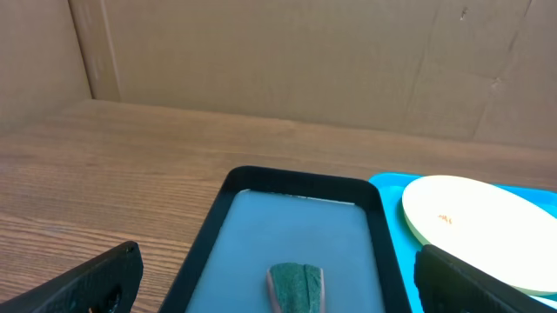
left/right shift for the sponge at pixel (296,287): Right: 0.014 m
fingertip plane to the sponge at pixel (296,287): 0.094 m
EE-frame vertical error the sponge at pixel (296,287): Down: 0.130 m
